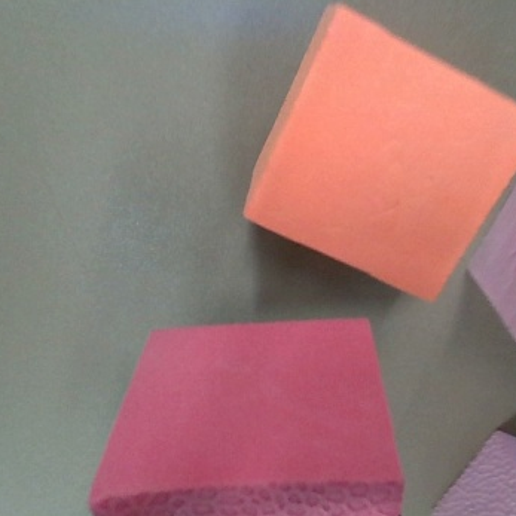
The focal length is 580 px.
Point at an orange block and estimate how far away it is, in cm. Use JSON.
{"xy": [393, 150], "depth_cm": 14.7}
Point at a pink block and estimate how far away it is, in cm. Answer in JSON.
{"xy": [247, 488], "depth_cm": 10.8}
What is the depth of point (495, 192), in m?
0.153
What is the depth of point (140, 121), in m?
0.206
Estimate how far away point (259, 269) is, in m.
0.231
